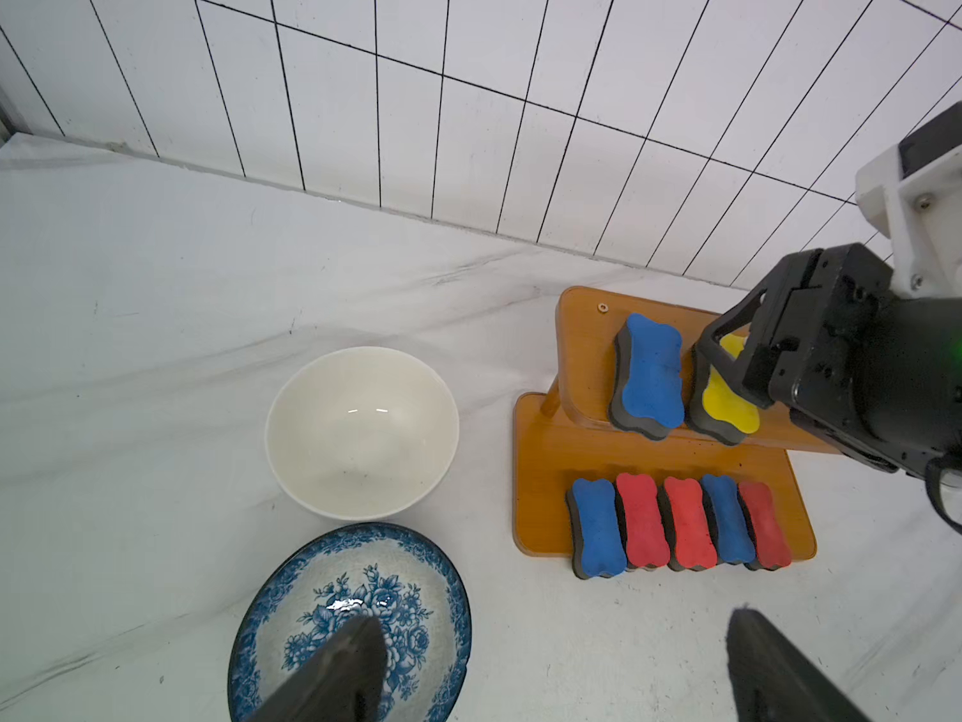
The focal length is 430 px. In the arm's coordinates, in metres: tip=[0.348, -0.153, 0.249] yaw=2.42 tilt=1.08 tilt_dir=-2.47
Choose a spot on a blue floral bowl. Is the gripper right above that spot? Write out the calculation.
Blue floral bowl: pixel (370, 568)
Where the gripper would land: (434, 667)
Error right in the picture ≈ -0.047 m
Error up in the picture ≈ 0.050 m
Picture right, in the arm's axes = (cos(yaw), sin(yaw)) = (cos(2.42), sin(2.42)) = (-0.751, 0.661)
Picture up, in the arm's axes = (-sin(yaw), cos(yaw)) = (-0.661, -0.751)
Move = error right × picture right + error up × picture up = -0.047 × (-0.751, 0.661) + 0.050 × (-0.661, -0.751) = (0.002, -0.069) m
Target = tip + move = (0.348, -0.153) + (0.002, -0.069) = (0.350, -0.222) m
Length of the move = √(0.002² + (-0.069)²) = 0.069 m
Lined up (within 0.02 m)? 0.069 ≥ 0.02, so no
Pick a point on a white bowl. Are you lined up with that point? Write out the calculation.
White bowl: pixel (362, 419)
Where the gripper would land: (434, 667)
Error right in the picture ≈ -0.075 m
Error up in the picture ≈ 0.153 m
Picture right, in the arm's axes = (cos(yaw), sin(yaw)) = (cos(2.42), sin(2.42)) = (-0.751, 0.661)
Picture up, in the arm's axes = (-sin(yaw), cos(yaw)) = (-0.661, -0.751)
Move = error right × picture right + error up × picture up = -0.075 × (-0.751, 0.661) + 0.153 × (-0.661, -0.751) = (-0.045, -0.164) m
Target = tip + move = (0.348, -0.153) + (-0.045, -0.164) = (0.303, -0.317) m
Length of the move = √((-0.045)² + (-0.164)²) = 0.170 m
Lined up (within 0.02 m)? 0.170 ≥ 0.02, so no
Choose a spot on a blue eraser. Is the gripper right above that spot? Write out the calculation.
Blue eraser: pixel (728, 528)
Where the gripper would land: (434, 667)
Error right in the picture ≈ 0.226 m
Error up in the picture ≈ 0.095 m
Picture right, in the arm's axes = (cos(yaw), sin(yaw)) = (cos(2.42), sin(2.42)) = (-0.751, 0.661)
Picture up, in the arm's axes = (-sin(yaw), cos(yaw)) = (-0.661, -0.751)
Move = error right × picture right + error up × picture up = 0.226 × (-0.751, 0.661) + 0.095 × (-0.661, -0.751) = (-0.233, 0.078) m
Target = tip + move = (0.348, -0.153) + (-0.233, 0.078) = (0.115, -0.075) m
Length of the move = √((-0.233)² + 0.078²) = 0.246 m
Lined up (within 0.02 m)? 0.246 ≥ 0.02, so no
